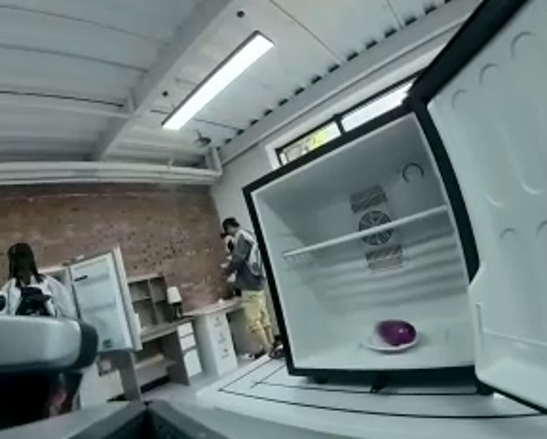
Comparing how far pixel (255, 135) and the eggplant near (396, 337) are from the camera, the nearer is the eggplant near (396, 337).
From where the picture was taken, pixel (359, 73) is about 3.22m away.
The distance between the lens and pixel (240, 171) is 4.21m.
